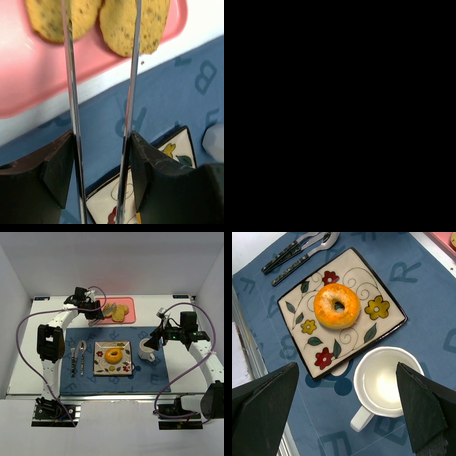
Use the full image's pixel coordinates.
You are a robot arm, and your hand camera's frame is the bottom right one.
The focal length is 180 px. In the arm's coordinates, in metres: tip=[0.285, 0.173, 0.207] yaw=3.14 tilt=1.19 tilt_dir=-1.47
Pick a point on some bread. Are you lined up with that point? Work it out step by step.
Bread: at (336, 305)
Where the gripper would land if lowered straight down: (367, 379)
Offset right in the picture ~ -0.074 m
Offset up in the picture ~ 0.156 m
Picture right, in the arm's axes = (cos(yaw), sin(yaw)) = (cos(3.14), sin(3.14)) = (-1.000, 0.002)
Picture up, in the arm's axes = (-sin(yaw), cos(yaw)) = (-0.002, -1.000)
Move = offset right * picture right + offset up * picture up = -0.074 * (-1.000, 0.002) + 0.156 * (-0.002, -1.000) = (0.074, -0.156) m
Target = tip + move = (0.285, 0.173) + (0.074, -0.156) = (0.359, 0.017) m
Distance to move = sqrt(0.074**2 + (-0.156)**2) = 0.173 m
Lined up (within 0.02 m)? 0.173 >= 0.02, so no
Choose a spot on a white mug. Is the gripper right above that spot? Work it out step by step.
White mug: at (387, 384)
Where the gripper would land if lowered straight down: (367, 379)
Offset right in the picture ~ 0.023 m
Offset up in the picture ~ -0.004 m
Picture right, in the arm's axes = (cos(yaw), sin(yaw)) = (cos(3.14), sin(3.14)) = (-1.000, 0.002)
Picture up, in the arm's axes = (-sin(yaw), cos(yaw)) = (-0.002, -1.000)
Move = offset right * picture right + offset up * picture up = 0.023 * (-1.000, 0.002) + (-0.004) * (-0.002, -1.000) = (-0.023, 0.004) m
Target = tip + move = (0.285, 0.173) + (-0.023, 0.004) = (0.262, 0.177) m
Distance to move = sqrt((-0.023)**2 + 0.004**2) = 0.023 m
Lined up (within 0.02 m)? 0.023 >= 0.02, so no
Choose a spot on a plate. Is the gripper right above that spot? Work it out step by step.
Plate: at (380, 323)
Where the gripper would land if lowered straight down: (367, 379)
Offset right in the picture ~ 0.011 m
Offset up in the picture ~ 0.112 m
Picture right, in the arm's axes = (cos(yaw), sin(yaw)) = (cos(3.14), sin(3.14)) = (-1.000, 0.002)
Picture up, in the arm's axes = (-sin(yaw), cos(yaw)) = (-0.002, -1.000)
Move = offset right * picture right + offset up * picture up = 0.011 * (-1.000, 0.002) + 0.112 * (-0.002, -1.000) = (-0.011, -0.112) m
Target = tip + move = (0.285, 0.173) + (-0.011, -0.112) = (0.274, 0.061) m
Distance to move = sqrt((-0.011)**2 + (-0.112)**2) = 0.113 m
Lined up (within 0.02 m)? 0.113 >= 0.02, so no
